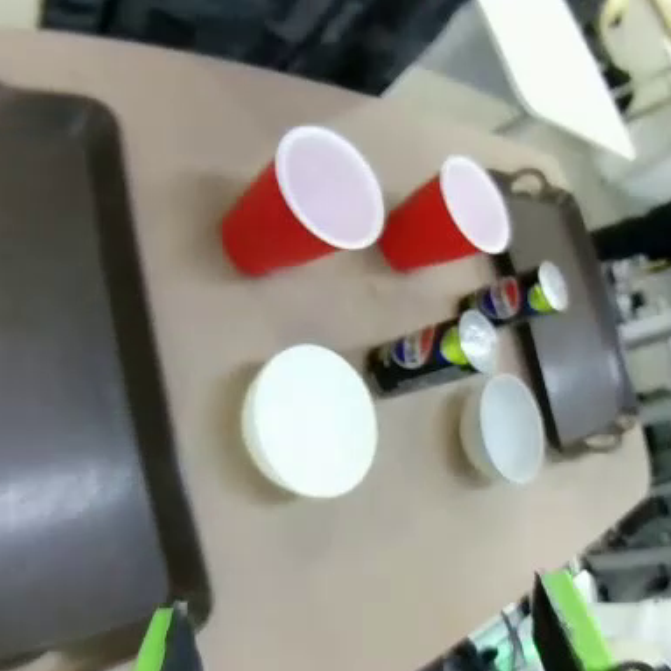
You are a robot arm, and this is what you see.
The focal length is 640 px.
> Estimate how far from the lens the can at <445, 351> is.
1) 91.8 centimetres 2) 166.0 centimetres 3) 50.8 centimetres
3)
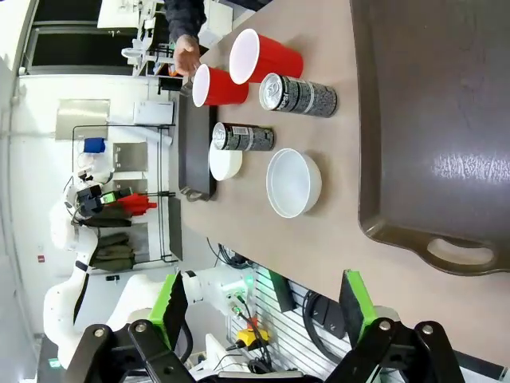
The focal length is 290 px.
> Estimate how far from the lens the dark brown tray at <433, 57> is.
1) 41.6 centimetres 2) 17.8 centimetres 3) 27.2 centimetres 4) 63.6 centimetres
3)
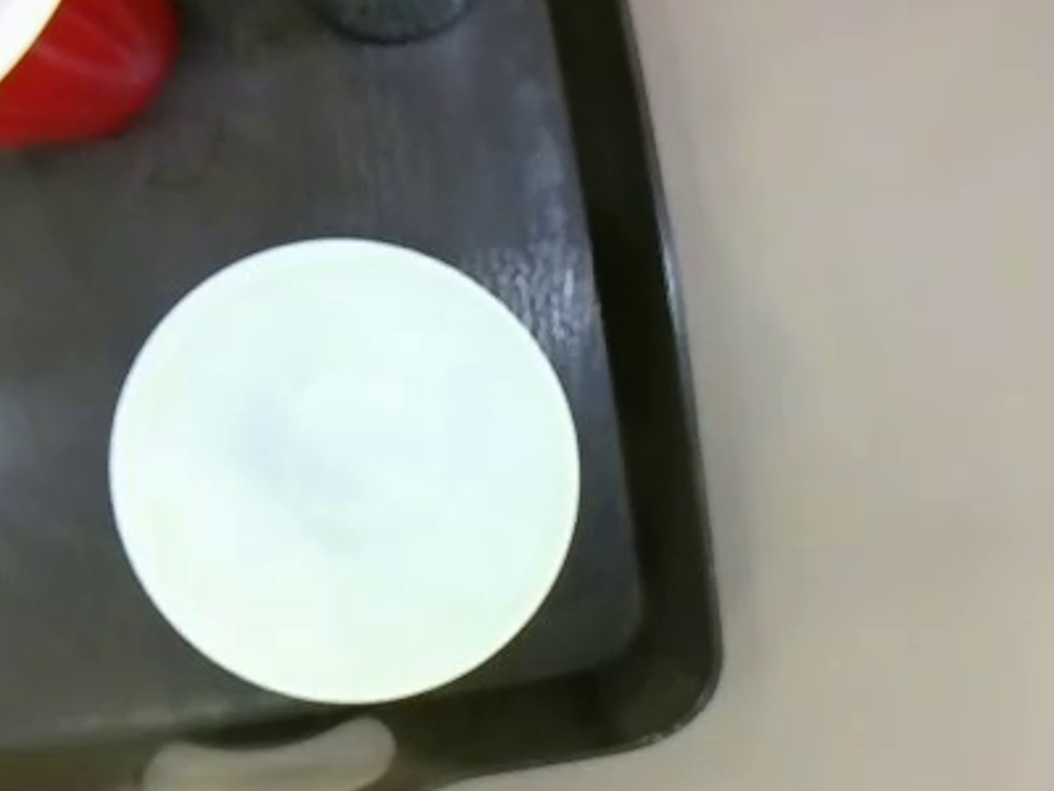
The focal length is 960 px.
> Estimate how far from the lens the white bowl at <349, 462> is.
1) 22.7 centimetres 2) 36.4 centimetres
1)
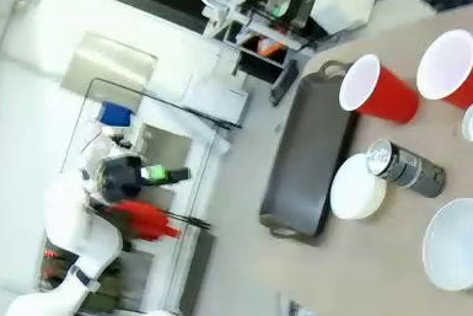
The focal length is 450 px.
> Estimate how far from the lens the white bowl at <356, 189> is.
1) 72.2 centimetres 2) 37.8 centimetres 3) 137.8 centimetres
1)
